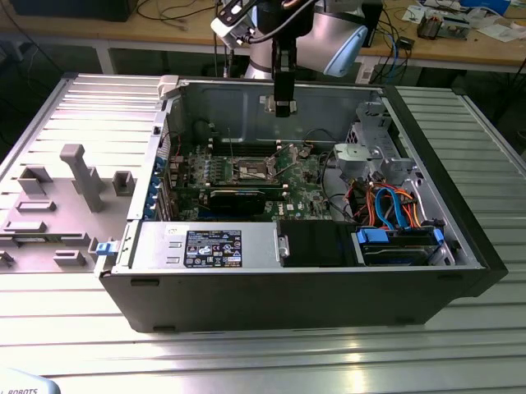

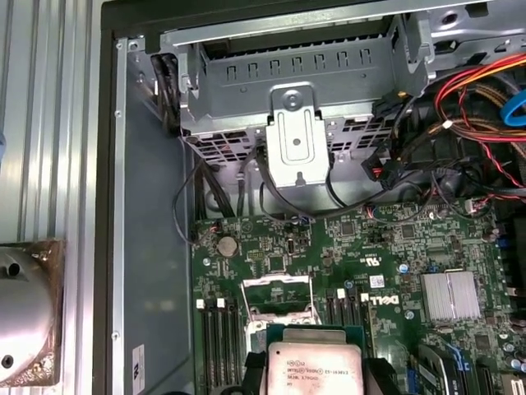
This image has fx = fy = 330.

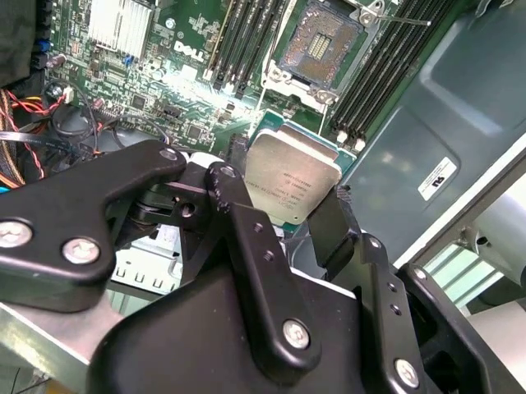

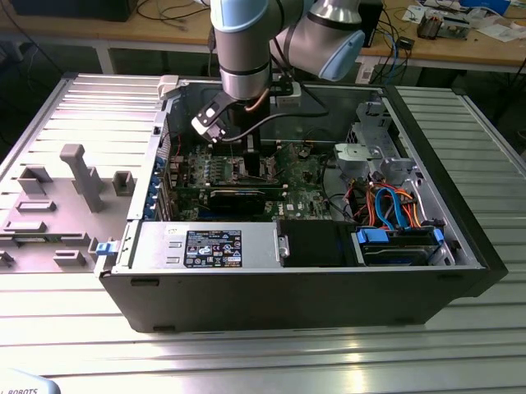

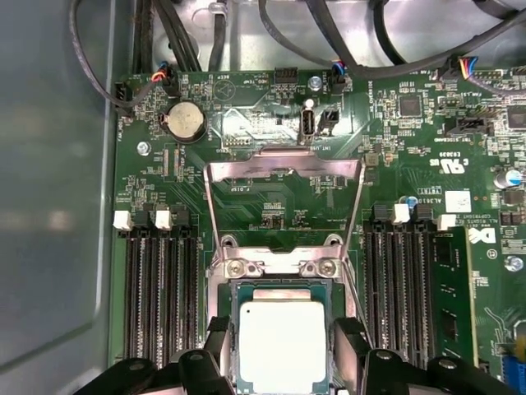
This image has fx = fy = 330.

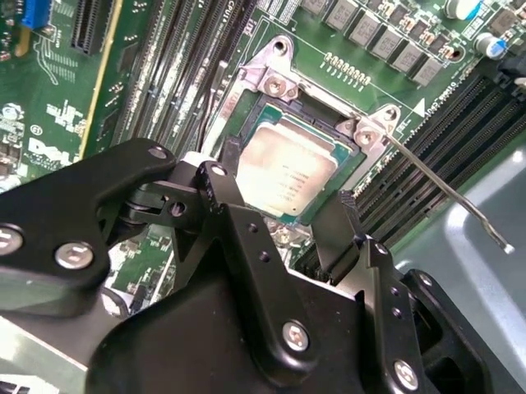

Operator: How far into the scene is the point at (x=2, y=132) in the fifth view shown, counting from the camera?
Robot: Approximately 10.7 cm.
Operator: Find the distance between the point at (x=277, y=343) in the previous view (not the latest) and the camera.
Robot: Maybe 15.8 cm.
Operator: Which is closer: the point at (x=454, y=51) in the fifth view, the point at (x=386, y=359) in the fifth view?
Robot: The point at (x=386, y=359) in the fifth view is nearer.
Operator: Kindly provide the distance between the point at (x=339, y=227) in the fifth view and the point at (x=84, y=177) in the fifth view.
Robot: Best guess: 12.9 cm.
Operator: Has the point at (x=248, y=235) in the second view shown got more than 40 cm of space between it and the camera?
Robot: nope
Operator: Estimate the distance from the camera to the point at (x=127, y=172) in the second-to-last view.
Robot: It's about 17.7 cm away.
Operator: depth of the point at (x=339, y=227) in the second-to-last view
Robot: Roughly 17.1 cm.
